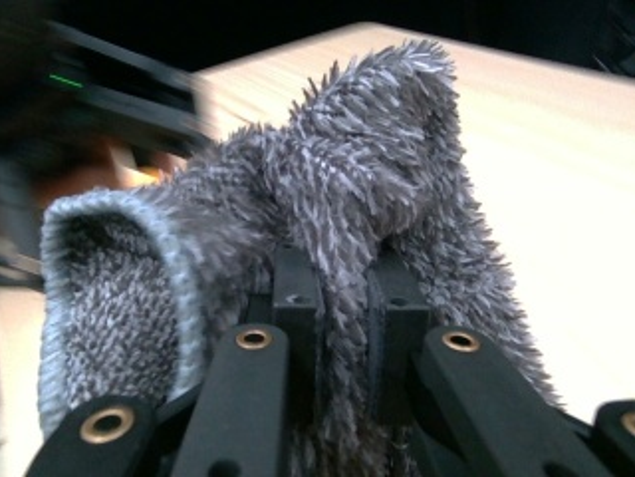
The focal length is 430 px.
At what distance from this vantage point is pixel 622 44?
1.512 metres

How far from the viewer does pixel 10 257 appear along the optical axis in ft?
0.446

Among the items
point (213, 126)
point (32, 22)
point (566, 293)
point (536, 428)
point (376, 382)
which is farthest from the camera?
point (213, 126)

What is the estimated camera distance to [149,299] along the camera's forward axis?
0.296 feet

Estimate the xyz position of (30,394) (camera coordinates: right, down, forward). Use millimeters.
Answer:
(-147, 80, 211)

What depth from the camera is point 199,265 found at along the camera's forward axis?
0.083m

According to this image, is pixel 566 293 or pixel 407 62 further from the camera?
pixel 566 293

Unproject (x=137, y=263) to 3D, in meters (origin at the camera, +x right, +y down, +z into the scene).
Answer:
(-0.040, 0.005, 0.093)

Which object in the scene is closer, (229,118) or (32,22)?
(32,22)

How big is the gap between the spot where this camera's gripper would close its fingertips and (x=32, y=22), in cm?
13.4

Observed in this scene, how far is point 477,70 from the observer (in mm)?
520

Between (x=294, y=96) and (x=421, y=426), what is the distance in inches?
18.40

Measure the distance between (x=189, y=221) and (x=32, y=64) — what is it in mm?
120

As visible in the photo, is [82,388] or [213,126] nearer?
[82,388]

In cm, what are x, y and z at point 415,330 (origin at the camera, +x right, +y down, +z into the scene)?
(1.6, 1.6, 7.4)

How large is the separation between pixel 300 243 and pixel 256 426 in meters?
0.045

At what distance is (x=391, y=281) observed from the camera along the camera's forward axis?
82 millimetres

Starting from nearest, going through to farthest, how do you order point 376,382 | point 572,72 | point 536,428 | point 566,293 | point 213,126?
point 536,428 < point 376,382 < point 566,293 < point 213,126 < point 572,72

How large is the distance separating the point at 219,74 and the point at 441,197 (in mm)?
546

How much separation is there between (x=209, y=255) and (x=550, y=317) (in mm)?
213

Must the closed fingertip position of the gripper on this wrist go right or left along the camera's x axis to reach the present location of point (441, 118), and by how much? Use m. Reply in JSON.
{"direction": "right", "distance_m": 0.026}

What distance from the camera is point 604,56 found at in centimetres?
148.1

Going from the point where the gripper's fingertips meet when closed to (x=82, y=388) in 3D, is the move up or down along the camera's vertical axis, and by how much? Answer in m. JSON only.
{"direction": "down", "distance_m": 0.025}

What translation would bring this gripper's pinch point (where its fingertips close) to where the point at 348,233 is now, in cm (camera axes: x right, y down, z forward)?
(0.5, -0.7, -2.6)

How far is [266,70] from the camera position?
574 millimetres

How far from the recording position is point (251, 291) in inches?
3.51

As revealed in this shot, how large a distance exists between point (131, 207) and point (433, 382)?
0.067 metres
